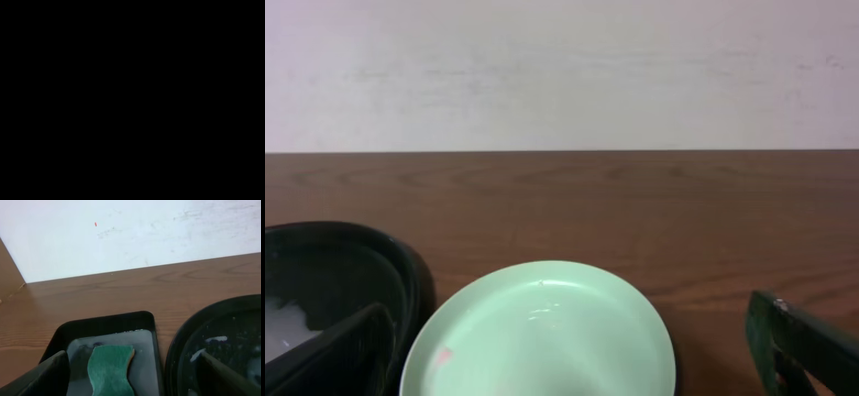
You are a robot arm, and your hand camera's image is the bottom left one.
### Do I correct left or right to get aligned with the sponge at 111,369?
left

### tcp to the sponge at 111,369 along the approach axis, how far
11 cm

